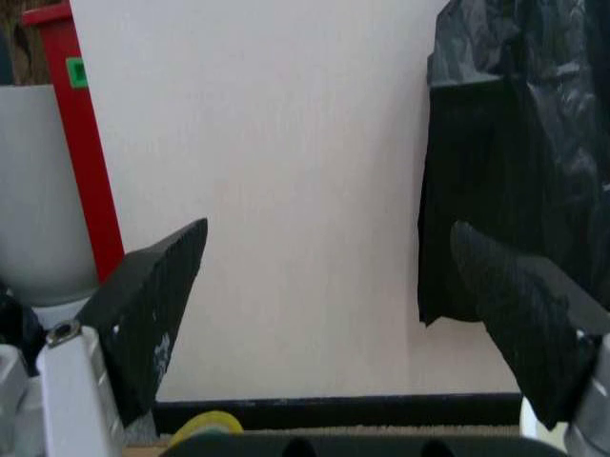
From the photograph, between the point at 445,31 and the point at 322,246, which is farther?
the point at 322,246

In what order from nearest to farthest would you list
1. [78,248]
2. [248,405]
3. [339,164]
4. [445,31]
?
[445,31], [339,164], [248,405], [78,248]

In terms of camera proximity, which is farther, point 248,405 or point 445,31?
point 248,405

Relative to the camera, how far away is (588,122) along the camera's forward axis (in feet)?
1.200

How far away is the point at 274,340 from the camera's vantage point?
1.821ft

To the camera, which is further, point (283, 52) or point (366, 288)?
point (366, 288)

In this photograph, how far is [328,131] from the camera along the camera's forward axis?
45.5 cm

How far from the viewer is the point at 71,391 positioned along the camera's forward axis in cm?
6.1

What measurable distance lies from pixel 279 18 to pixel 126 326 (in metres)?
0.412

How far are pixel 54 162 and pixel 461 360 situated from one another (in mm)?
898

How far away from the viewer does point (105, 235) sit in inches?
25.95

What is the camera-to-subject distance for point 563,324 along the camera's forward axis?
0.074 metres

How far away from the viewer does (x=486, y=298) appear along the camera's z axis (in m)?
0.100

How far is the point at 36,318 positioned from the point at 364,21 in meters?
0.922

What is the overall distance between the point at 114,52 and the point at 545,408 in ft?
1.765

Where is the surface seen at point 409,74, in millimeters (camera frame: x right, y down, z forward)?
(144, -163, 431)

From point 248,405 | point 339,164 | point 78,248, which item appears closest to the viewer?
point 339,164

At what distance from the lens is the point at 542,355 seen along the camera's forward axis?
0.079m

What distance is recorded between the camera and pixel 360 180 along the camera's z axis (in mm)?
473

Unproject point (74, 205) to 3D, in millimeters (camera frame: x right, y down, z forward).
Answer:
(-544, -44, 717)

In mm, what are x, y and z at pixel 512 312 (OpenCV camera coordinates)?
(59, 18, 89)

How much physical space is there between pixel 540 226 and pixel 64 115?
821 mm

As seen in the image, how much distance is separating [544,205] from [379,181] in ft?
0.677
